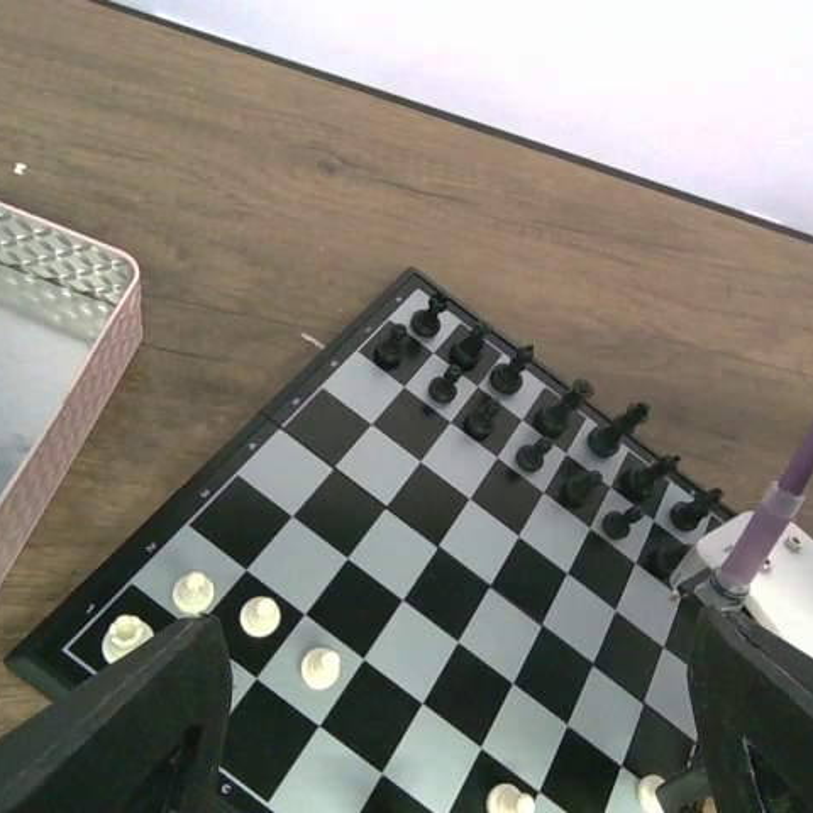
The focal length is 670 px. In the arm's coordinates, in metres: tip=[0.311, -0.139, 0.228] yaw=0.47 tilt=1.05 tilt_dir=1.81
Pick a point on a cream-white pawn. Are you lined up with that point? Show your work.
Cream-white pawn: at (129, 630)
Spot straight below the gripper: (269, 764)
Offset right in the image ≈ -0.059 m
Offset up in the image ≈ 0.042 m
Image right, in the arm's axes = (cos(yaw), sin(yaw)) = (cos(0.47), sin(0.47)) = (0.892, 0.453)
Image up, in the arm's axes = (-sin(yaw), cos(yaw)) = (-0.453, 0.892)
Move = offset right * image right + offset up * image up = -0.059 * (0.892, 0.453) + 0.042 * (-0.453, 0.892) = (-0.072, 0.011) m
Goal = tip + move = (0.311, -0.139) + (-0.072, 0.011) = (0.239, -0.128) m
Distance to move = sqrt((-0.072)^2 + 0.011^2) = 0.073 m
Lined up (within 0.02 m)? 0.073 >= 0.02, so no
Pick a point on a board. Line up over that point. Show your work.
Board: at (512, 644)
Spot straight below the gripper: (269, 764)
Offset right in the image ≈ 0.105 m
Offset up in the image ≈ 0.053 m
Image right, in the arm's axes = (cos(yaw), sin(yaw)) = (cos(0.47), sin(0.47)) = (0.892, 0.453)
Image up, in the arm's axes = (-sin(yaw), cos(yaw)) = (-0.453, 0.892)
Move = offset right * image right + offset up * image up = 0.105 * (0.892, 0.453) + 0.053 * (-0.453, 0.892) = (0.070, 0.095) m
Goal = tip + move = (0.311, -0.139) + (0.070, 0.095) = (0.381, -0.044) m
Distance to move = sqrt(0.070^2 + 0.095^2) = 0.118 m
Lined up before moving (within 0.02 m)? 0.118 >= 0.02, so no
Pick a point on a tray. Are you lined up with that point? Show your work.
Tray: at (22, 305)
Spot straight below the gripper: (269, 764)
Offset right in the image ≈ -0.143 m
Offset up in the image ≈ 0.193 m
Image right, in the arm's axes = (cos(yaw), sin(yaw)) = (cos(0.47), sin(0.47)) = (0.892, 0.453)
Image up, in the arm's axes = (-sin(yaw), cos(yaw)) = (-0.453, 0.892)
Move = offset right * image right + offset up * image up = -0.143 * (0.892, 0.453) + 0.193 * (-0.453, 0.892) = (-0.215, 0.107) m
Goal = tip + move = (0.311, -0.139) + (-0.215, 0.107) = (0.096, -0.032) m
Distance to move = sqrt((-0.215)^2 + 0.107^2) = 0.240 m
Lined up (within 0.02 m)? 0.240 >= 0.02, so no
